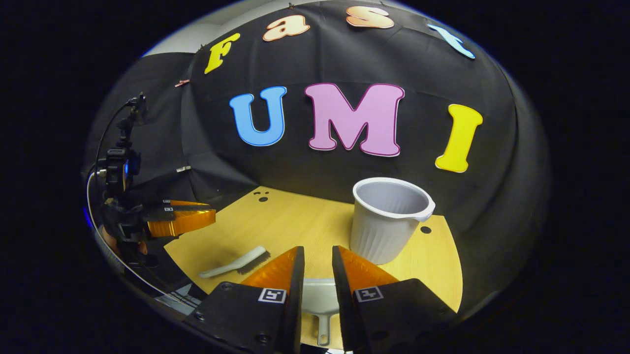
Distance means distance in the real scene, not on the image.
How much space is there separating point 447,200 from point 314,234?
23.86 inches

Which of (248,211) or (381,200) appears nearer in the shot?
(381,200)

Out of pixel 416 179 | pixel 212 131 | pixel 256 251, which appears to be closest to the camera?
pixel 256 251

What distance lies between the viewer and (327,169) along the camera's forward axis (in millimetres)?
687

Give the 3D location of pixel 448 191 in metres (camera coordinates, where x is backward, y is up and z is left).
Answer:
(-0.496, -0.049, -0.567)

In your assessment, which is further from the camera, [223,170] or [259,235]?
[223,170]

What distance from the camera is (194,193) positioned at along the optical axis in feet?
2.758

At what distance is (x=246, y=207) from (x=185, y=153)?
569 millimetres

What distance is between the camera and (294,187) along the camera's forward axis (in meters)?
0.849

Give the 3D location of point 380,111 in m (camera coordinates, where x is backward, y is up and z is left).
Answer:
(-0.453, 0.263, -0.217)

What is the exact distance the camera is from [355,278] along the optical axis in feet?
0.282

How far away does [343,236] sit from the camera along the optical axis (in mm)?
538

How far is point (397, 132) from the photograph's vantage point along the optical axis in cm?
47.4

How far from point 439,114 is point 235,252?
2.918 feet

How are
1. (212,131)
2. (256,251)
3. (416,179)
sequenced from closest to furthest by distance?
(256,251)
(416,179)
(212,131)

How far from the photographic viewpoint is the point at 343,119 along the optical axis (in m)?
0.521

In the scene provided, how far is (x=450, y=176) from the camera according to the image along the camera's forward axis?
46.1 centimetres

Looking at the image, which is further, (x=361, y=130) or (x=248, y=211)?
(x=248, y=211)

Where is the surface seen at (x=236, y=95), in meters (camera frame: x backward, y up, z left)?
(-0.597, 0.476, 0.392)

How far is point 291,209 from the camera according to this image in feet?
2.469

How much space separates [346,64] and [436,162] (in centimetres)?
51.9

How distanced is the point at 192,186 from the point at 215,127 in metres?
0.468

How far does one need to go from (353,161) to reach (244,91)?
61.9 cm
